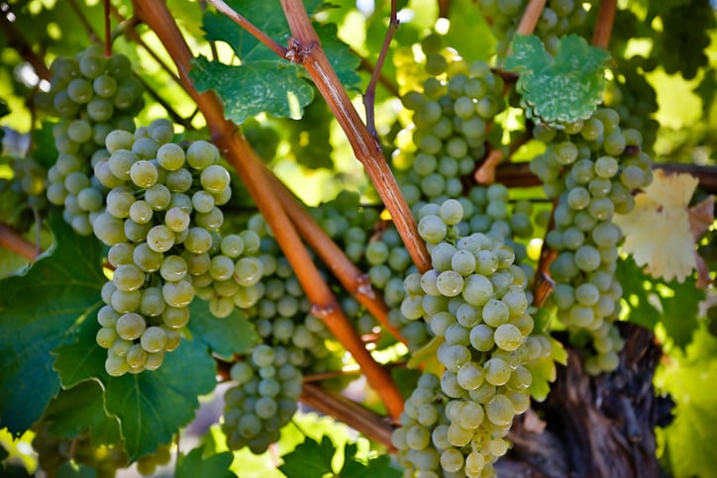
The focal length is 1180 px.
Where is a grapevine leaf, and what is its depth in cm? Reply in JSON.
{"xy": [255, 87], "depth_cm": 60.4}
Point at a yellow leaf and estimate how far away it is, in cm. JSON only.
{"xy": [664, 227], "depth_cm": 68.8}
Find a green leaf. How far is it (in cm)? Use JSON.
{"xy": [143, 390], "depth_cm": 62.3}
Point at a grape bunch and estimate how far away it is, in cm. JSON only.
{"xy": [588, 225], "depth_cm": 64.5}
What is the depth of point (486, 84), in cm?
67.3
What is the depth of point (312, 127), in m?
0.799
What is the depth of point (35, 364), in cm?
62.8
